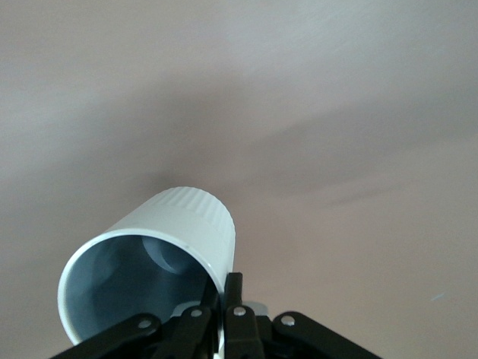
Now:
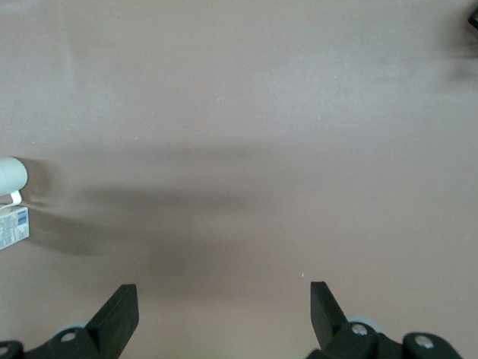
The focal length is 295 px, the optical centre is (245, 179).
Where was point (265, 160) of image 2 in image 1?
[350, 161]
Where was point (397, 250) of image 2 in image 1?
out of view
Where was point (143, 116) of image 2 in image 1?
[121, 149]
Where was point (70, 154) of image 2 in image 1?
[28, 238]
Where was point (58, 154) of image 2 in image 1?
[9, 244]
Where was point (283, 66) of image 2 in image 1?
out of view
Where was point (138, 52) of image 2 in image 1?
[69, 37]
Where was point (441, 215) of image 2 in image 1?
out of view
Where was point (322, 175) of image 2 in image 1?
[452, 158]
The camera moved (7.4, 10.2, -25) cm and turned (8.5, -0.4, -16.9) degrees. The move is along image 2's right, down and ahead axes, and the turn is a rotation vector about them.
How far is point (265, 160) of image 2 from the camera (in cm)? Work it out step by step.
Same point in image 1: (350, 161)
Lens distortion: small
Corrected for the turn = (350, 161) rotated by (-8.5, 0.4, 16.9) degrees = (348, 236)
Shift in x = 348 - 265 = 83 px
Pixels from centre = 348 - 245 = 103 px
Depth = (focal length × move right - pixels from centre × move ahead) / shift = (295 × 7.4 - 103 × (-25)) / 83 = (2183 - (-2575)) / 83 = 4758 / 83 = 57.3 cm
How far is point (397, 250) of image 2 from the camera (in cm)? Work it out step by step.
Same point in image 1: out of view, so can't triangulate
Estimated depth ≈ 58.5 cm
